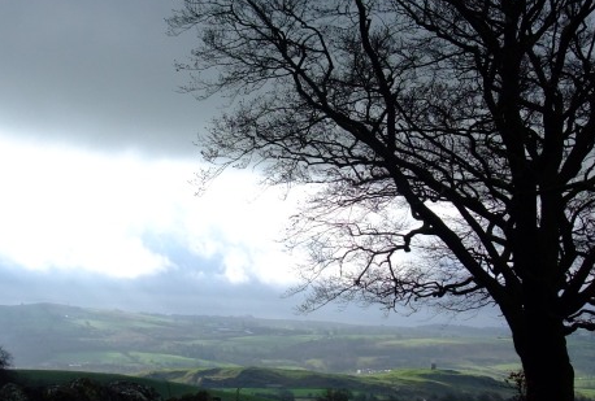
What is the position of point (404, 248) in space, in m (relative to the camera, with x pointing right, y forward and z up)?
(2.58, 21.86, -1.14)

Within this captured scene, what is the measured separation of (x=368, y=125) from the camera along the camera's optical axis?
20.0 m

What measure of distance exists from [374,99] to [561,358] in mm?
7296

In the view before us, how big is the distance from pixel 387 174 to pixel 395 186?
1.62 ft

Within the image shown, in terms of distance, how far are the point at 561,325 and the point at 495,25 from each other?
22.8 feet

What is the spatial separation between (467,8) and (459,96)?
1934mm

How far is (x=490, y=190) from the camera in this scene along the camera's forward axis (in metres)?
20.3

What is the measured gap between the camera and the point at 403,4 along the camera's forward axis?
1986cm

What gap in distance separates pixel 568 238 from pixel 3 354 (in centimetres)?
2566

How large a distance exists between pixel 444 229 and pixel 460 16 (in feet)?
15.7

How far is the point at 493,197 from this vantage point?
20692 millimetres

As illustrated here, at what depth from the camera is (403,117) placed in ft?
64.8

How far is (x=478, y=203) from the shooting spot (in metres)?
20.1

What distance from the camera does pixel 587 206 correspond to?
20.9m

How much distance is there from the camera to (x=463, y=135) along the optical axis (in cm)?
2028

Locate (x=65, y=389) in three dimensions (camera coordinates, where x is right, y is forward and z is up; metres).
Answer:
(-1.96, 7.88, -1.60)

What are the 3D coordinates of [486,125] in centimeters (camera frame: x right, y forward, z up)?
(419, 1997, 167)

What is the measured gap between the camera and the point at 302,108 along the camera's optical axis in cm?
2006
